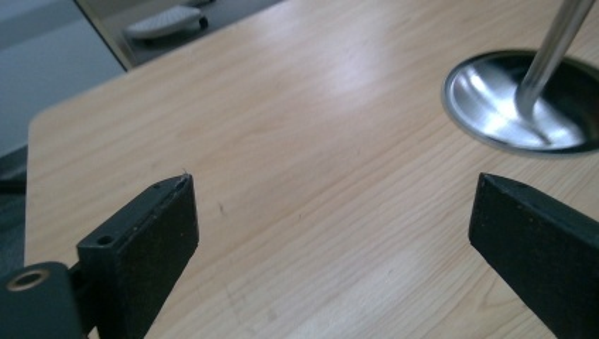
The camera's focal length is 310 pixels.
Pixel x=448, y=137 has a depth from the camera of 10.7 inches.
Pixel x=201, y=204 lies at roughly 10.8 inches from the camera.
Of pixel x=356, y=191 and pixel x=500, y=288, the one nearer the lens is pixel x=500, y=288.
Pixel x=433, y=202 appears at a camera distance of 9.3 inches.
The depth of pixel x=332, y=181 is 10.4 inches.
